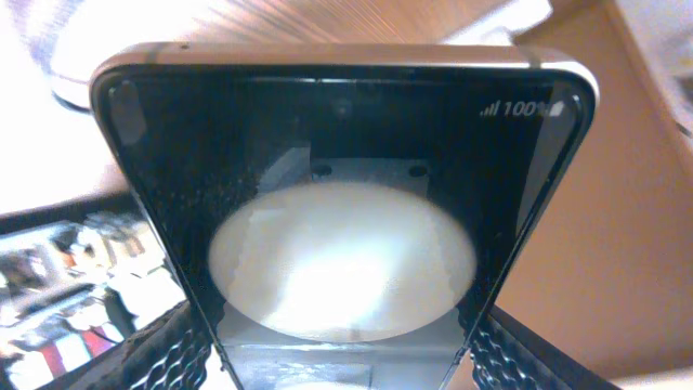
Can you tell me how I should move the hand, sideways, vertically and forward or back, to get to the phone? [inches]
0.0 inches right / 1.9 inches up / 0.5 inches back
